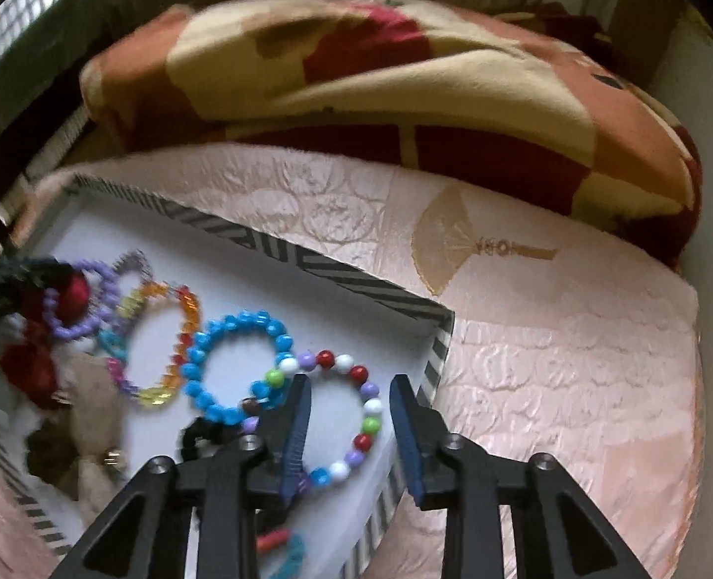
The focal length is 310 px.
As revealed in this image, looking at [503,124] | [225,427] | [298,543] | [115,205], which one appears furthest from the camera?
[115,205]

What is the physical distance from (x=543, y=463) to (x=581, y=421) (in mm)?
130

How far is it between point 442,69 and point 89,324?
0.868ft

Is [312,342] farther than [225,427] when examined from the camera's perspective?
Yes

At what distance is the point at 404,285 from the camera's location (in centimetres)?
17.9

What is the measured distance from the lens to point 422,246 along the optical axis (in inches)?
7.23

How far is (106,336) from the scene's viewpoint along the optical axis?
5.10 inches

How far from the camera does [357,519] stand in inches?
4.36

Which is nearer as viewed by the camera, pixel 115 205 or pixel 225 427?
pixel 225 427

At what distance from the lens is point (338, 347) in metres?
0.15

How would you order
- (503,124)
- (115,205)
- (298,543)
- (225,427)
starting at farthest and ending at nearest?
(115,205), (503,124), (225,427), (298,543)

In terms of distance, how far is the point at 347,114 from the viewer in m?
0.18

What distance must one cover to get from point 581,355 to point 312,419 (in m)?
0.18

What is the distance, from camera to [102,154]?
21.6cm

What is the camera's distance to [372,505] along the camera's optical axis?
0.11 meters

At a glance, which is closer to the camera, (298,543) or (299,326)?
(298,543)

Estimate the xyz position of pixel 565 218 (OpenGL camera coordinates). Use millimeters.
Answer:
(161, 56, -191)

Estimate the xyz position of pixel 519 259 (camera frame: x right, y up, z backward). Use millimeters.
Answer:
(110, 21, -184)

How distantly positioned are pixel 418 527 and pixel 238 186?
0.23 metres

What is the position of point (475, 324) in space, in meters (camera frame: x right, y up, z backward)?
(0.071, -0.020, -0.172)

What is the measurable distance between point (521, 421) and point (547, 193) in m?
0.16

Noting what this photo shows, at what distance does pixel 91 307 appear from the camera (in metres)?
0.15
